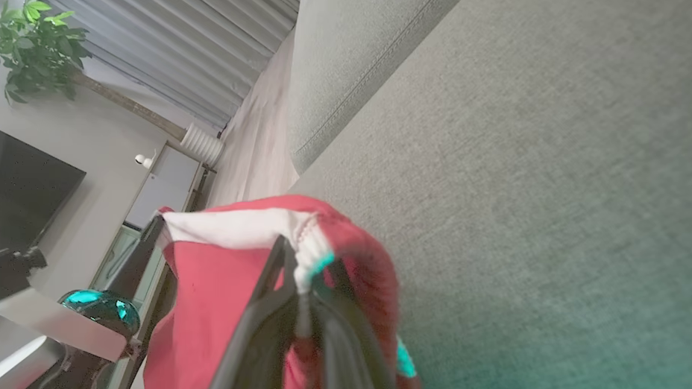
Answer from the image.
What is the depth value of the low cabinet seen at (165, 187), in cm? 259.1 cm.
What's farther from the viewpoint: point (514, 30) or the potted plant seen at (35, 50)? The potted plant seen at (35, 50).
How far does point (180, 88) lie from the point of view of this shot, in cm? 372.5 cm.
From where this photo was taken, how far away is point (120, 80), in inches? 136.9 in.
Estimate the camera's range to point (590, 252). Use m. 0.105 m.
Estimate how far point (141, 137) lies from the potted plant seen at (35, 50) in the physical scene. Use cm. 100.2 cm.
